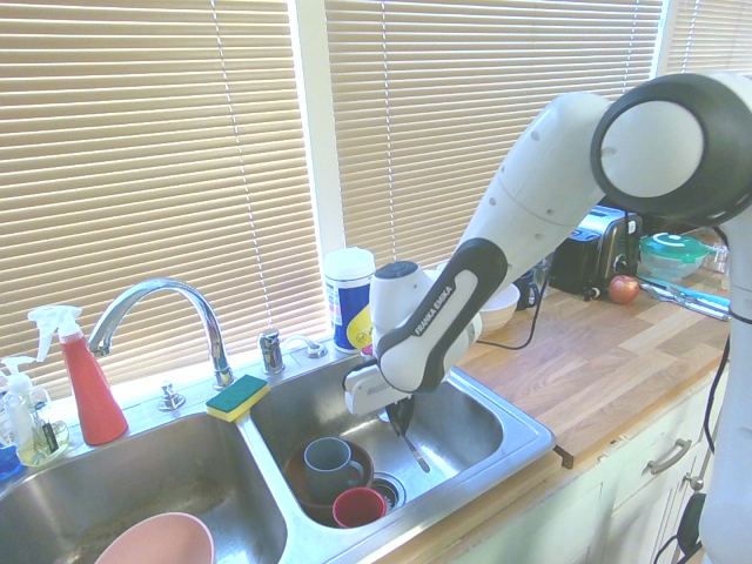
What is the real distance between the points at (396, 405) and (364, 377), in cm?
10.9
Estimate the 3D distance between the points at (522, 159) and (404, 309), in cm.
29.6
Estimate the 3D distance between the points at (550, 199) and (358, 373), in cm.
42.5
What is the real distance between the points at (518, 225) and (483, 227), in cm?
3.8
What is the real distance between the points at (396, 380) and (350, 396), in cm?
17.6
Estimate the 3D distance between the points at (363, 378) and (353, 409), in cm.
5.9
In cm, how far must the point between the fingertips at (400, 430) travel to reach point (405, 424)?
2.6
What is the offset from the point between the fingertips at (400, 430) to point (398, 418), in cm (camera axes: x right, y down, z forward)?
-0.4, -3.2, -3.4
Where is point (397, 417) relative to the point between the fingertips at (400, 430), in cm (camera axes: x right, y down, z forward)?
-0.6, -3.5, -3.7
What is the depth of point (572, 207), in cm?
47.2
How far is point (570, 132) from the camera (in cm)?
43.5
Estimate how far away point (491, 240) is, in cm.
50.5
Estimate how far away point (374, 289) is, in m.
0.700
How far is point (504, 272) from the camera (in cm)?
50.6
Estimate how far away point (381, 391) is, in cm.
78.2
